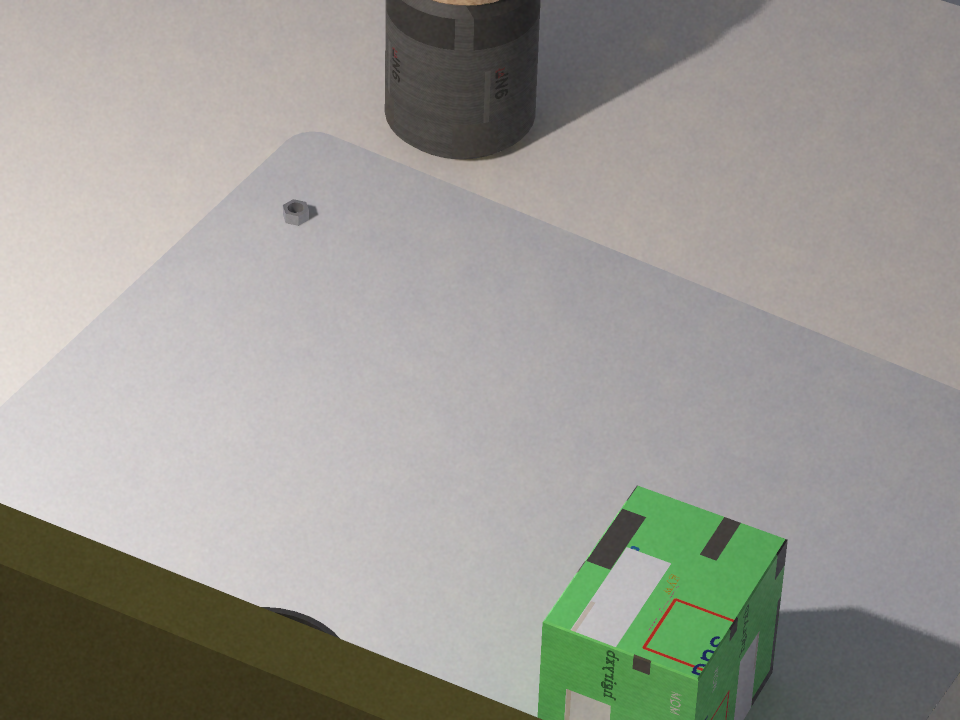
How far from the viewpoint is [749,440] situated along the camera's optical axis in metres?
1.789

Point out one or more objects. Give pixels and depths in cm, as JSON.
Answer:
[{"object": "box", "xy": [664, 618], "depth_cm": 157.1}]

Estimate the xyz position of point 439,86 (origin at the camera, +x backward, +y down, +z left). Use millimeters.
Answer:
(-1914, -147, 22)

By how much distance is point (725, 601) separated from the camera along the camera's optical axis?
62.21 inches

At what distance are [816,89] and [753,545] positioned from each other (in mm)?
470

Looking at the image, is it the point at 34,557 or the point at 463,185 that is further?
the point at 463,185

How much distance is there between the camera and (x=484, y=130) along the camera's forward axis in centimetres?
193.5

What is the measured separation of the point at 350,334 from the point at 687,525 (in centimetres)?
29.1

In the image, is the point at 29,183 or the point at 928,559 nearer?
the point at 928,559

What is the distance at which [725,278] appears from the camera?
188.4cm

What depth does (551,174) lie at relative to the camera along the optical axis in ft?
6.382

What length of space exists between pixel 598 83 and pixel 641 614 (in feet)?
1.675

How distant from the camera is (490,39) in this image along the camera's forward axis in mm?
1895

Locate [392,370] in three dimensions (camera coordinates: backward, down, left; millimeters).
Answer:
(-1822, 5, 45)

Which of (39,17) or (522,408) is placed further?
(39,17)

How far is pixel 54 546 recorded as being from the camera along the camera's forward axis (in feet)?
3.219

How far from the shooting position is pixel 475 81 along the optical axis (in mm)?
1911

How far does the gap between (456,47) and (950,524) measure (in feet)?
1.234
